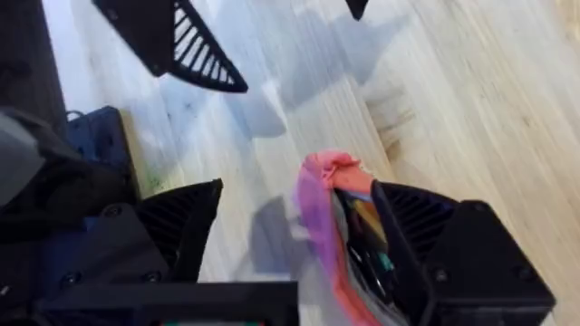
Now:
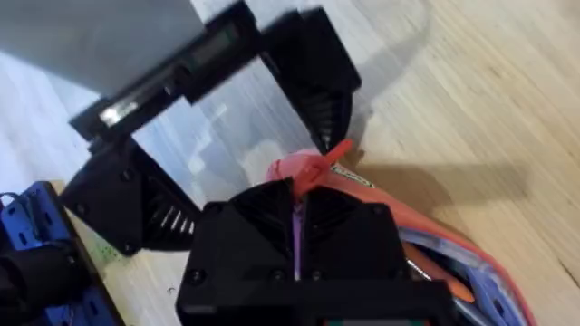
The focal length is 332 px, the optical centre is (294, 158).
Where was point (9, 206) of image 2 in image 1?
[73, 121]
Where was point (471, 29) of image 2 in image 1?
[516, 82]
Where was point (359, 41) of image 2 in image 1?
[423, 66]
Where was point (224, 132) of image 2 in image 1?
[288, 109]
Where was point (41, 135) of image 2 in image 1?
[121, 67]
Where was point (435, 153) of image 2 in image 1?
[461, 173]
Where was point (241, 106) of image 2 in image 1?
[309, 91]
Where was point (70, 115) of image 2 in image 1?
hidden
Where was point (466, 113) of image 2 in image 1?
[494, 148]
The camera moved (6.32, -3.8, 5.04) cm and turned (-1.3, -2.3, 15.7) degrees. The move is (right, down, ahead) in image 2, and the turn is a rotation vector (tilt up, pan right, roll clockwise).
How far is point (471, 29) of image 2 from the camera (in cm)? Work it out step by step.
Match in image 1: (516, 82)
Lens distortion: small
Corrected for the turn = (516, 82) rotated by (1.3, 2.3, -15.7) degrees = (506, 11)
Shift in x = 506 - 471 = 35 px
Pixels from centre = 506 - 294 = 212 px
Depth = (focal length · move right - pixels from centre · move ahead) / shift = (332 · 6.32 - 212 · 5.04) / 35 = (2098.24 - 1068.48) / 35 = 1029.76 / 35 = 29.4 cm
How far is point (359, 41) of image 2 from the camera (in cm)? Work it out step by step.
Match in image 1: (423, 66)
Lens distortion: small
Corrected for the turn = (423, 66) rotated by (1.3, 2.3, -15.7) degrees = (408, 22)
Shift in x = 408 - 359 = 49 px
Pixels from centre = 408 - 294 = 114 px
Depth = (focal length · move right - pixels from centre · move ahead) / shift = (332 · 6.32 - 114 · 5.04) / 49 = (2098.24 - 574.56) / 49 = 1523.68 / 49 = 31.1 cm
